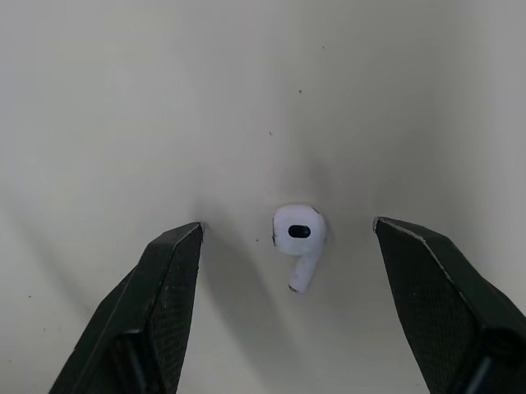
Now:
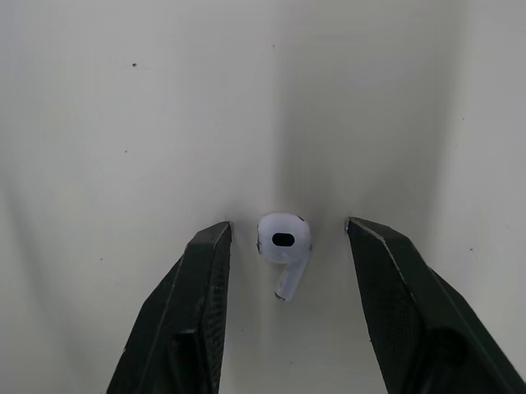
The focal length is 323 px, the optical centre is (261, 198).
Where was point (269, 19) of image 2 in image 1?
out of view
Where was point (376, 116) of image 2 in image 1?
[181, 12]
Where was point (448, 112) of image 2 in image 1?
out of view
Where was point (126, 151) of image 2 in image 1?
out of view
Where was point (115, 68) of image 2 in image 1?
out of view
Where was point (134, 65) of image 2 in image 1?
out of view
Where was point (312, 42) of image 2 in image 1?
out of view
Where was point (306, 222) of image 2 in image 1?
moved
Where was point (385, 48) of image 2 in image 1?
out of view
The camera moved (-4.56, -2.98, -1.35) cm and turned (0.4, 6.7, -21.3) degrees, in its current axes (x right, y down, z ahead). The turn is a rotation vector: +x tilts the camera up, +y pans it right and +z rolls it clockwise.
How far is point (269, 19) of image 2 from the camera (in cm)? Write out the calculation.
In image 1: out of view, so can't triangulate
Depth by eye ≈ 8.7 cm
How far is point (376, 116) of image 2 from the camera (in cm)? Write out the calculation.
In image 1: (181, 12)
Lens distortion: small
Corrected for the turn = (181, 12) rotated by (-0.4, -6.7, 21.3) degrees = (216, -13)
Shift in x = 216 − 376 = -160 px
Pixels from centre = 216 − 261 = -45 px
Depth = (focal length × move right − pixels from centre × move ahead) ÷ shift = (323 × (-4.56) − (-45) × (-1.35)) ÷ (-160) = (-1472.88 − 60.75) ÷ (-160) = -1533.63 ÷ (-160) = 9.6 cm
